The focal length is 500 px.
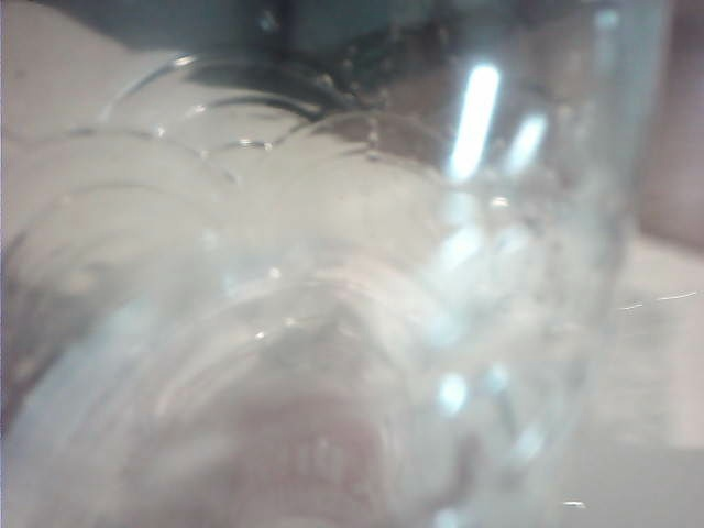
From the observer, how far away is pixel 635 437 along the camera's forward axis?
0.675ft

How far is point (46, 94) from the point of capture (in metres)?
0.366

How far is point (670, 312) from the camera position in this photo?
10.31 inches

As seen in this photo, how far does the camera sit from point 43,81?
38.0 cm

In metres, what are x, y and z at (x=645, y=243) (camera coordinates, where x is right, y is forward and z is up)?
(0.172, 0.302, 0.011)

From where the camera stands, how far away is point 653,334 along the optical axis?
0.818ft

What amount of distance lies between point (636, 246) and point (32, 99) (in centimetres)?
41.7

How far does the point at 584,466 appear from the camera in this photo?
194mm

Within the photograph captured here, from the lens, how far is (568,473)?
19.1cm

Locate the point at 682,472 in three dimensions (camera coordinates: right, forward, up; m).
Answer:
(0.127, 0.196, -0.082)

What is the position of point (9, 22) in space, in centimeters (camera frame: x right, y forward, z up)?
(-32.2, 45.8, 22.1)

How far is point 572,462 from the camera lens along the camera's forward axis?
0.640 ft

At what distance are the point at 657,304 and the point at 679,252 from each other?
55mm

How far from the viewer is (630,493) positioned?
0.188 meters
